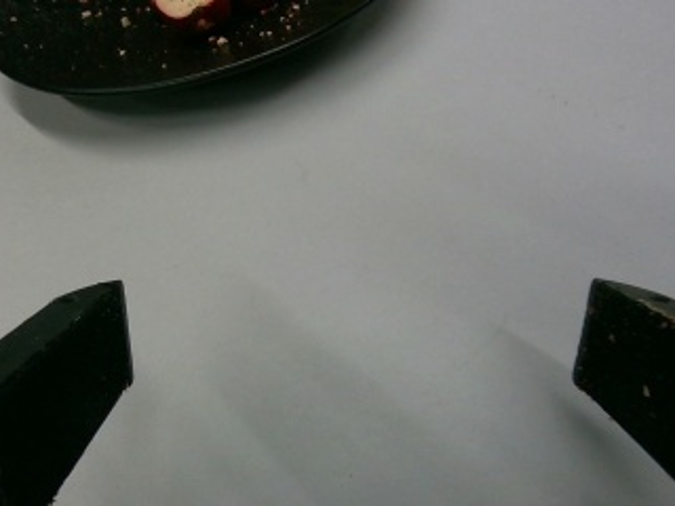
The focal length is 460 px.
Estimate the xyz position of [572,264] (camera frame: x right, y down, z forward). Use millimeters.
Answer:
(62, 3, 125)

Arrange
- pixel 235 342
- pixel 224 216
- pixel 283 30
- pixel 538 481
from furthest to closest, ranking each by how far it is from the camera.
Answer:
pixel 283 30
pixel 224 216
pixel 235 342
pixel 538 481

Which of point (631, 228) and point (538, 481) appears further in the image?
point (631, 228)

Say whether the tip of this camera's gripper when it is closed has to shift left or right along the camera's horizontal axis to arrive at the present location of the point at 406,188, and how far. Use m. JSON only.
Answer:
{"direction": "right", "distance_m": 0.019}

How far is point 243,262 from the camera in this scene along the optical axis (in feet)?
0.45

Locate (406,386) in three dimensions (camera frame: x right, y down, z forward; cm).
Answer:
(1.6, 3.2, 11.1)

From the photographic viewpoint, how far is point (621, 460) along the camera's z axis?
0.10 m

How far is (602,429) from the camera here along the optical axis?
0.10 metres

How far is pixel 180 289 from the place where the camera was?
0.439ft

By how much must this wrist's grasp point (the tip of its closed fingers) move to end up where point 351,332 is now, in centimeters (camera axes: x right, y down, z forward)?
(0.2, 1.4, 0.8)

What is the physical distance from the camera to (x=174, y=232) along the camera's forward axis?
0.15 meters

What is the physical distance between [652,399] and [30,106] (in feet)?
0.79

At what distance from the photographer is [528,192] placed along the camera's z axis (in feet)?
0.46

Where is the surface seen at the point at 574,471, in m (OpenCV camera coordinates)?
(0.049, 0.045, 0.098)

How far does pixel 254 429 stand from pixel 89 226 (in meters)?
0.09

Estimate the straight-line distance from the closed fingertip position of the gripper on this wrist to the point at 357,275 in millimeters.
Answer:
18

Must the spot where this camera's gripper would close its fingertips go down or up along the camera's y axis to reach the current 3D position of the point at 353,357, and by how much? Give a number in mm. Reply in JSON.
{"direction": "down", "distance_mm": 20}

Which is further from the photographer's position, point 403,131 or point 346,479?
point 403,131

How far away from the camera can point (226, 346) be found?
122 mm

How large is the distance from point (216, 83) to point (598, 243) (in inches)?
5.99

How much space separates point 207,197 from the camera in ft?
0.50

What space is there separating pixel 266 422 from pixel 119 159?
11.8 centimetres

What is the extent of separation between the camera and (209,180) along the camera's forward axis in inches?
6.23

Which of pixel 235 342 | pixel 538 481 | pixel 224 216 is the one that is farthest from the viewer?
pixel 224 216

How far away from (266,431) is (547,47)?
6.58 inches

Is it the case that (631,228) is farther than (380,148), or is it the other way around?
(380,148)

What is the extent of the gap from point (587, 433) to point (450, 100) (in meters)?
0.11
